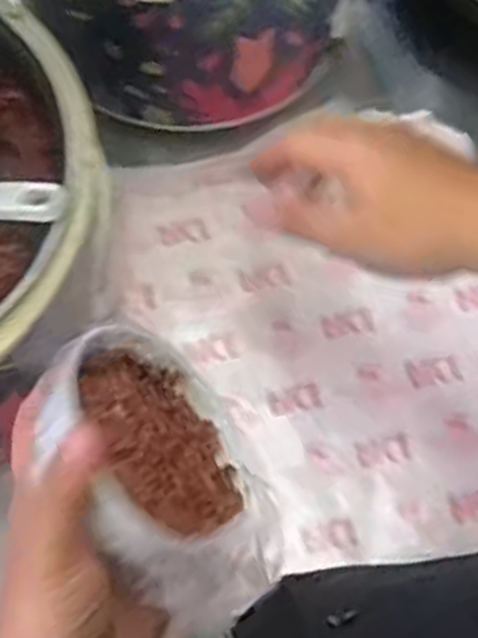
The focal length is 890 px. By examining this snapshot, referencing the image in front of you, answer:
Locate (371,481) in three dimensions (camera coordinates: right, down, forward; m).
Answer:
(0.081, 0.100, 0.578)

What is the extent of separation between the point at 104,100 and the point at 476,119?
353mm

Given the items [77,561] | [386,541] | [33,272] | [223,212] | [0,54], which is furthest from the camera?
[223,212]

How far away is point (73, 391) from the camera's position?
1.158 feet

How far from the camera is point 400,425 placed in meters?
0.589

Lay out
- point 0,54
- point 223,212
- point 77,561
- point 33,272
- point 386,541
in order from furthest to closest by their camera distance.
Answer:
point 223,212, point 386,541, point 0,54, point 33,272, point 77,561

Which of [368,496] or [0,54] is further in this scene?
[368,496]

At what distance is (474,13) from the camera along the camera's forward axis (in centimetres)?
65.0

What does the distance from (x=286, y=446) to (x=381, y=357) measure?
0.286ft

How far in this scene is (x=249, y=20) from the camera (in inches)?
19.91

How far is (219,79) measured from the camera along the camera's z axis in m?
0.551

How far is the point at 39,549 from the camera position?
13.60 inches

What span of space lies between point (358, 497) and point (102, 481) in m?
0.270

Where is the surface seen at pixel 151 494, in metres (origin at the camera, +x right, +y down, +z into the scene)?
(-0.036, 0.070, 0.368)

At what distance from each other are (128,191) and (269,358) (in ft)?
0.504

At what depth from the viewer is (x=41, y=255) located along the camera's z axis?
409 mm

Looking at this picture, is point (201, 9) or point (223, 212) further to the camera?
point (223, 212)

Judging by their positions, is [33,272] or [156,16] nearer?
[33,272]

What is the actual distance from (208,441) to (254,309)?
0.206 m

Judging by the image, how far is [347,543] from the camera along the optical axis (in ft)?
1.837

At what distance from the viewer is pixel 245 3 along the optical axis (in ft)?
1.611

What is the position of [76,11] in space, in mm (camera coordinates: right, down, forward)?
(-98, -186, 516)

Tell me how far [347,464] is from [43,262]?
261 millimetres
